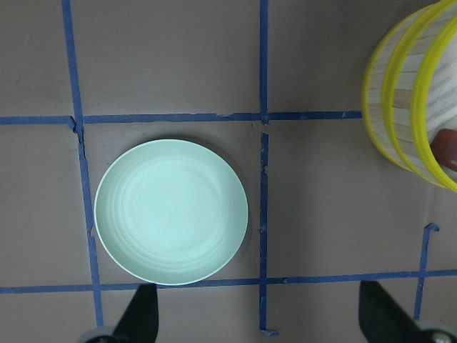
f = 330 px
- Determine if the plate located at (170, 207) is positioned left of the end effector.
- yes
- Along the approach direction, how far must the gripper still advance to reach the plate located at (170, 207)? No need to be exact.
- 29 centimeters
